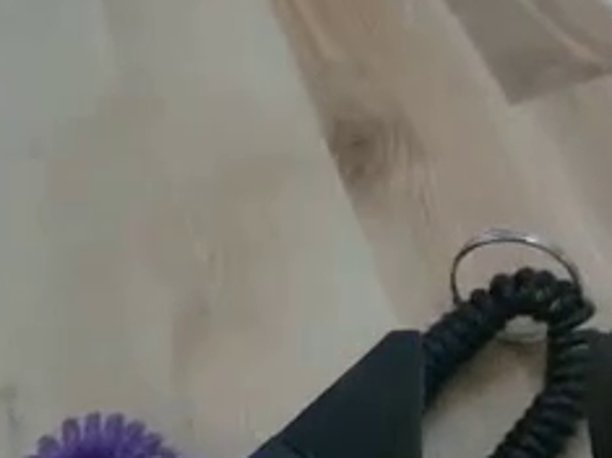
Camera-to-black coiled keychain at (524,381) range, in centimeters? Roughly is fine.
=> 15
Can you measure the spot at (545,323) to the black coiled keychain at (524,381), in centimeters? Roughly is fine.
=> 1
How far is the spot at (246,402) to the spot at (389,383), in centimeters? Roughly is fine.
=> 8
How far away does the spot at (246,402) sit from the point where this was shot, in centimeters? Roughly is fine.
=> 16
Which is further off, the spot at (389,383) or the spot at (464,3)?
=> spot at (464,3)
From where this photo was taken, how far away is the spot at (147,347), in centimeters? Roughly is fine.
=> 17
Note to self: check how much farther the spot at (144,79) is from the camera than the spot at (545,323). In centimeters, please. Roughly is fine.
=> 7
